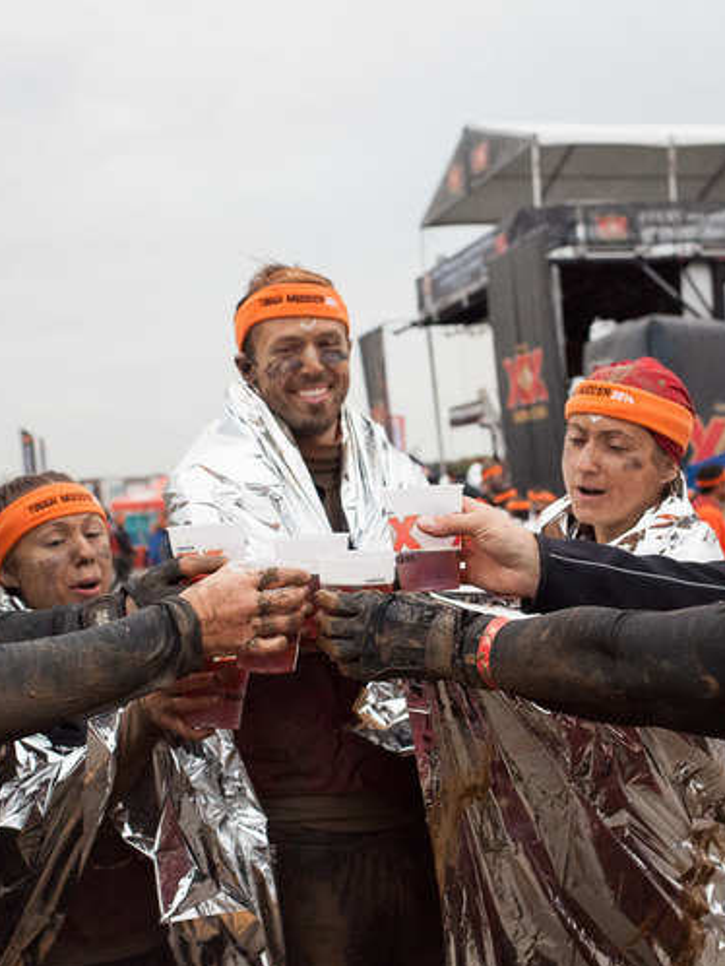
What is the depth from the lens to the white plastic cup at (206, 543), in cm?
219.9
